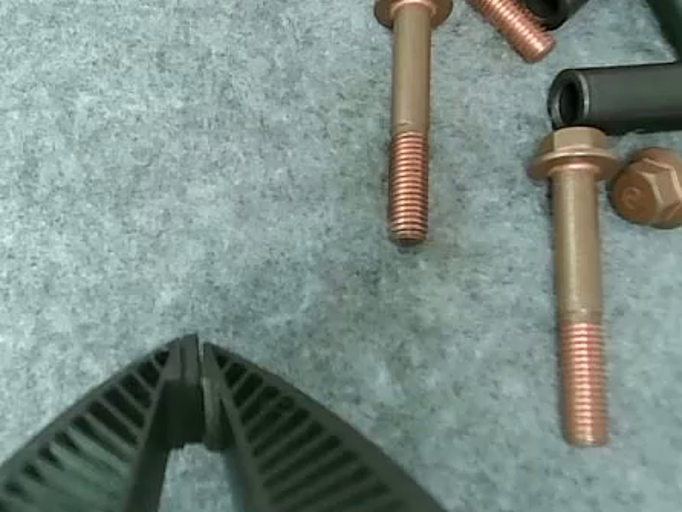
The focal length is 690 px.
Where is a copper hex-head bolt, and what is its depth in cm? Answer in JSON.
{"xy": [572, 156], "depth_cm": 16.7}
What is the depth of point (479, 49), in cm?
19.4
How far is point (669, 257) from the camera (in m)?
0.174
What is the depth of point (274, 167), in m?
0.178
